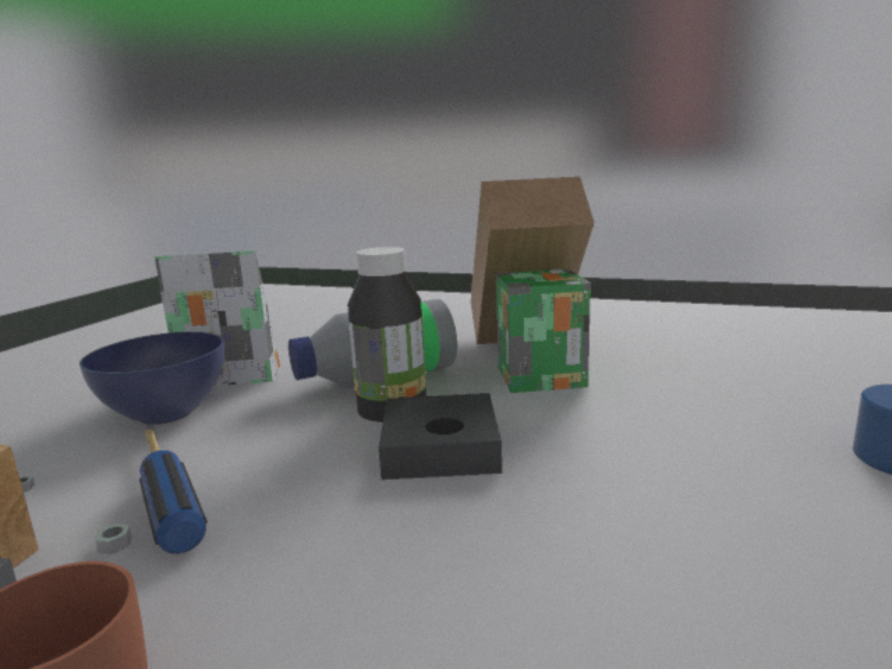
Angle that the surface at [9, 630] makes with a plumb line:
2°
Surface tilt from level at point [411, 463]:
90°
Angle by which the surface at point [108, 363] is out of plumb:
12°
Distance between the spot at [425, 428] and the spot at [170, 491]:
5.2in
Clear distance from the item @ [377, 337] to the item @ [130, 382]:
3.5in
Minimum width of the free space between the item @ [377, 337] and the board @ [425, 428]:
0.2in
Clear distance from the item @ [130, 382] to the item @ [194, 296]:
0.2in
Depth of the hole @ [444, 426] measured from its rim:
0.3in
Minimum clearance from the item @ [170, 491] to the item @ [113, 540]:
0.3in
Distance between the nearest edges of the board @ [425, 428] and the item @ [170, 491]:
3.4in
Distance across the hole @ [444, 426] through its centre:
0.9in
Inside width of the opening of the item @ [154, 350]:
3.3in
